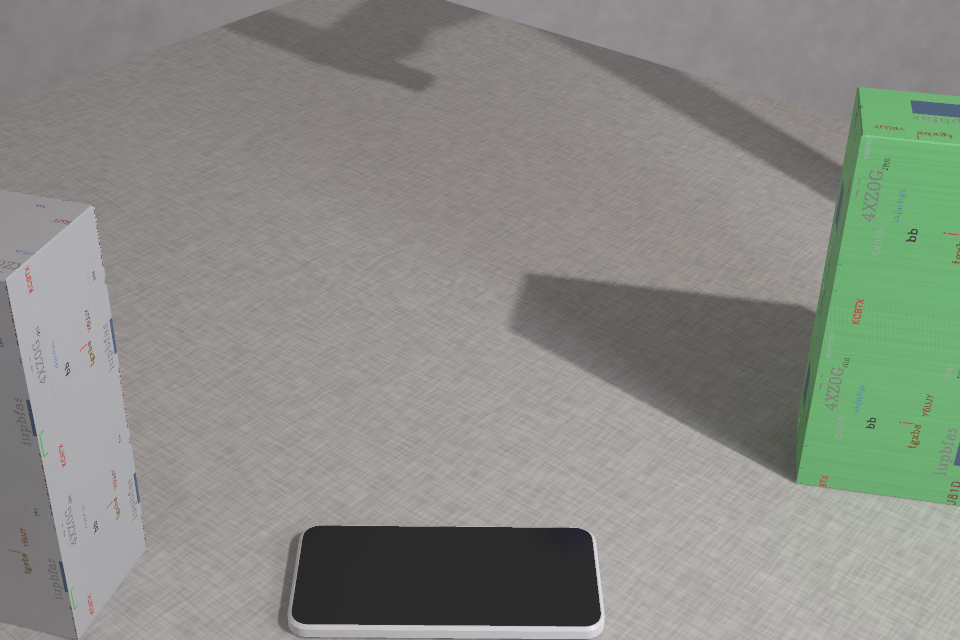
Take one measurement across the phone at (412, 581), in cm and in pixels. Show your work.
Physical size: about 15.2 cm
Endpoints: (293, 581), (600, 583)
Size in the image = sqrt((600 - 293)^2 + (583 - 581)^2) = 307 px
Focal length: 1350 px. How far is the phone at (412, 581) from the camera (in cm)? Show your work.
Distance = focal length * physical size / size in the image = 1350 * 15.2 / 307 = 66.8 cm
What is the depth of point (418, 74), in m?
1.234
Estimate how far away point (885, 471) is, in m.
0.736
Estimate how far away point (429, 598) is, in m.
0.660
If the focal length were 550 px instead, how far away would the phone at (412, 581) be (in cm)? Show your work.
Distance = focal length * physical size / size in the image = 550 * 15.2 / 307 = 27.2 cm
